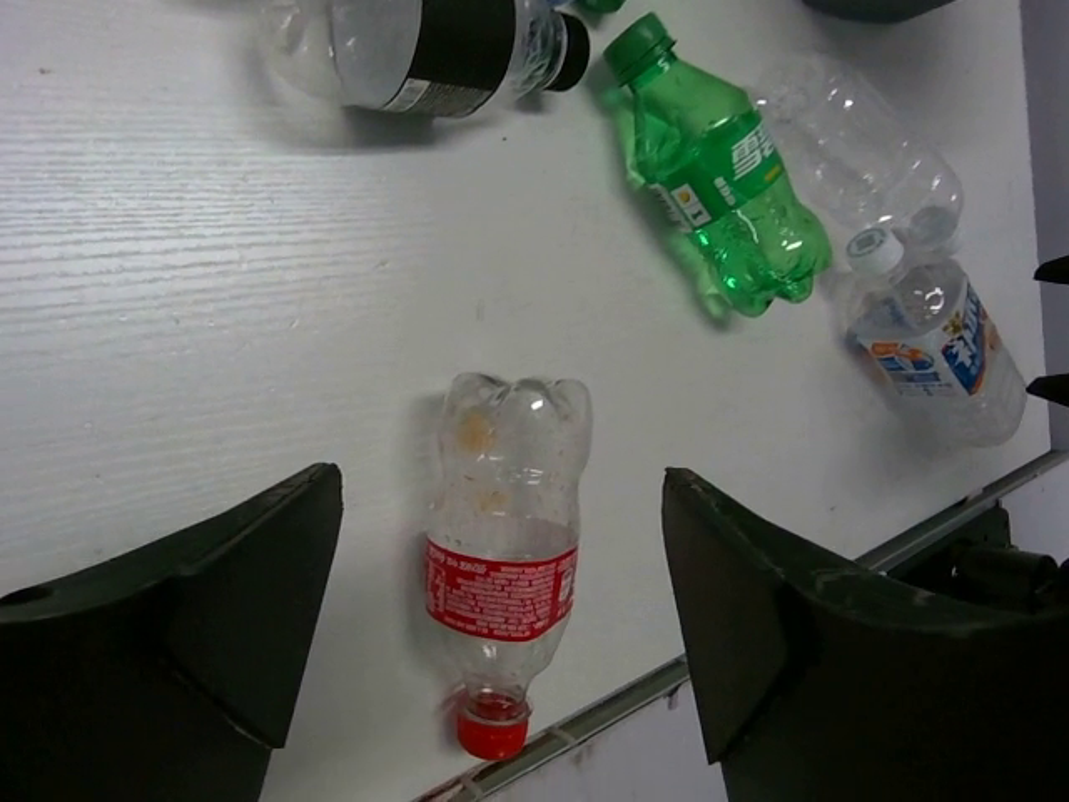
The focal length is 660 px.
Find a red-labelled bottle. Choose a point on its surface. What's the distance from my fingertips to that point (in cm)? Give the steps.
Where the fingertips would meet: at (498, 481), depth ≈ 14.9 cm
Red-labelled bottle: at (513, 441), depth ≈ 24.4 cm
Ahead = object depth - fingertip depth = 24.4 - 14.9 = 9.5 cm
Right of the fingertips ≈ 0.2 cm
Down from the fingertips ≈ -0.4 cm
Straight-line distance = √(ahead² + right² + down²) = √(9.5² + 0.2² + (-0.4)²) = 9.5 cm
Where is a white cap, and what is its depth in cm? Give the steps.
Location: (874, 251)
Edge pixels: (856, 235), (891, 269)
Apparent span = √((891 - 856)² + (269 - 235)²) = 49 px
True span ≈ 3.1 cm
Distance = focal length · true span / apparent span = 660 · 3.1 / 49 = 41.8 cm
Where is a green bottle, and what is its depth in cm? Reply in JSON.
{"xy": [707, 157], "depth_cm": 30.8}
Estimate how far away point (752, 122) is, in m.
0.312
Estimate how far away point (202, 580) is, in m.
0.089
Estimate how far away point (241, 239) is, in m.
0.239
